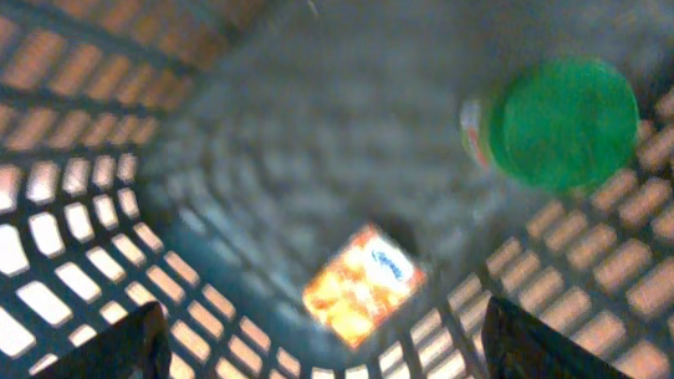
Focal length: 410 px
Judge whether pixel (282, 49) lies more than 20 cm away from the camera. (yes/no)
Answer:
yes
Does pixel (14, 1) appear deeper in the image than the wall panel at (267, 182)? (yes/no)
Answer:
no wall panel visible
